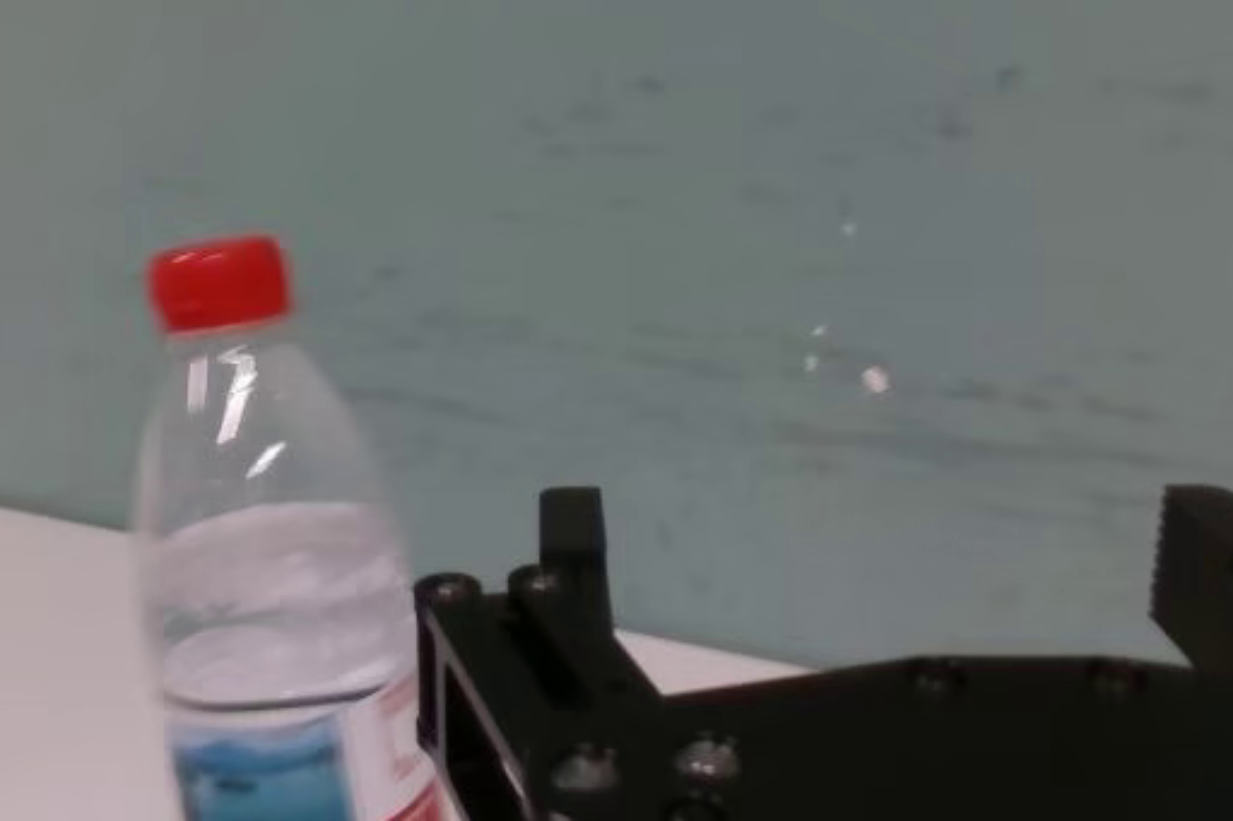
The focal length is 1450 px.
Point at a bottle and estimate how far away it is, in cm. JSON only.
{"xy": [275, 588], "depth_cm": 32.9}
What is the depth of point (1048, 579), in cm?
52.8
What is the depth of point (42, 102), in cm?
85.2
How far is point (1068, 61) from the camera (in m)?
0.477
